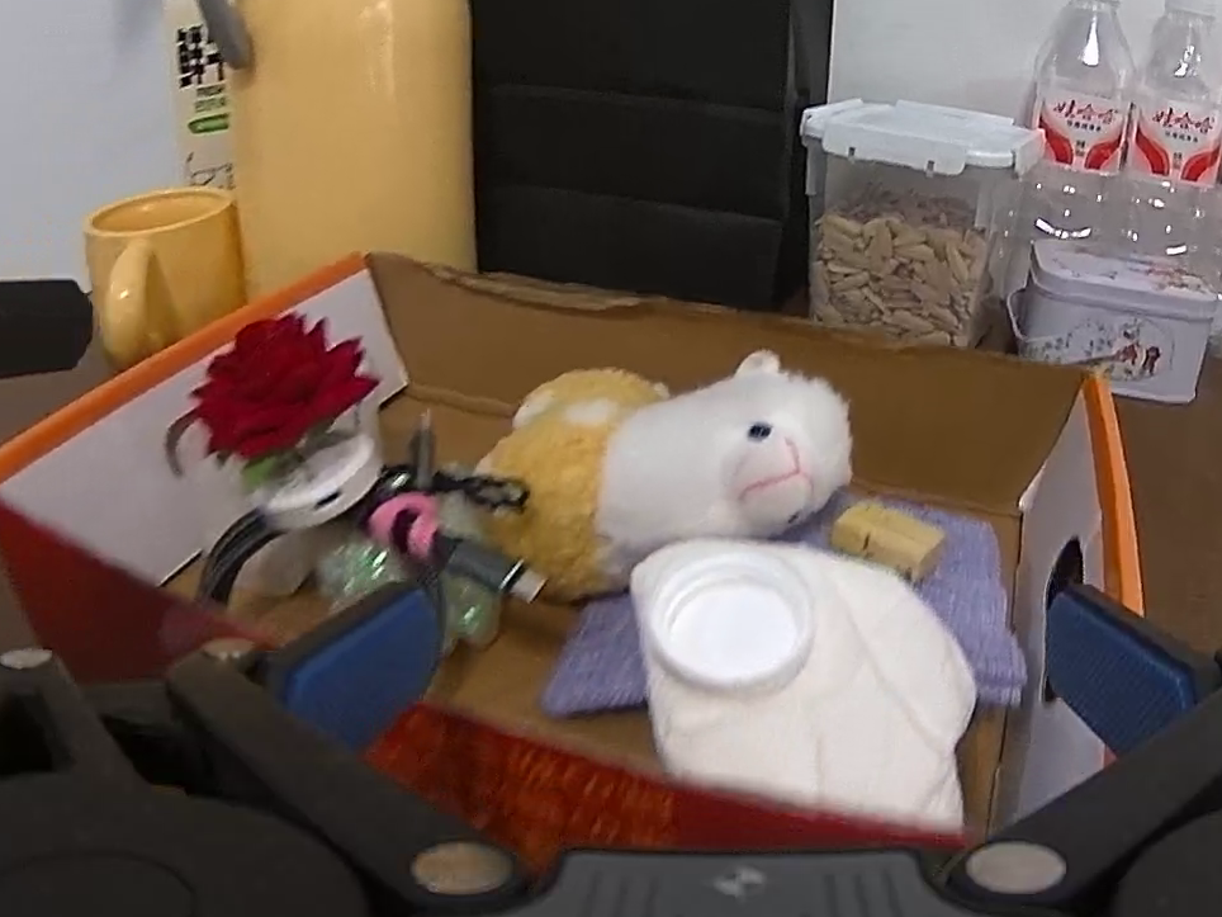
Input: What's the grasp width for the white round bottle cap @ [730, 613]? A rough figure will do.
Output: 4cm
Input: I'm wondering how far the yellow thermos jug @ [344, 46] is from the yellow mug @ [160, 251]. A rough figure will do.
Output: 15cm
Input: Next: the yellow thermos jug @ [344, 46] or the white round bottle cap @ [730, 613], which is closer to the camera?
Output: the white round bottle cap
